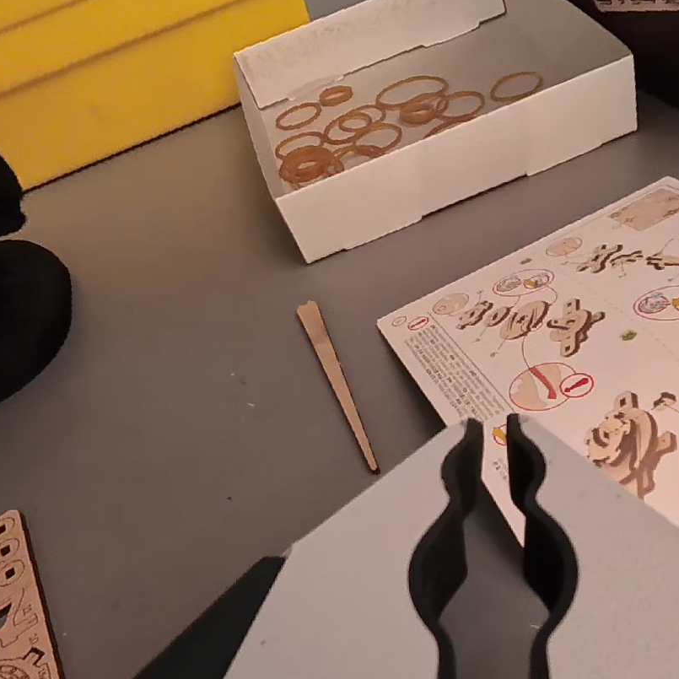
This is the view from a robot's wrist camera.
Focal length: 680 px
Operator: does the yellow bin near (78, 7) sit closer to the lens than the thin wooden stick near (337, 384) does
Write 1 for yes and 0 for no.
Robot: 0
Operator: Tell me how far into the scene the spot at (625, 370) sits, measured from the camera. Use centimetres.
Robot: 19.7 centimetres
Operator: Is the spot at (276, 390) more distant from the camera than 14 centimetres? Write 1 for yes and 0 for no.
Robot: 1
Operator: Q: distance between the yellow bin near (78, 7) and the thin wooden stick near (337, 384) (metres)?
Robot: 0.300 metres
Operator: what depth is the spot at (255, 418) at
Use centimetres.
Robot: 27.5 centimetres
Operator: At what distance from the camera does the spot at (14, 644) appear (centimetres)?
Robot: 23.2 centimetres
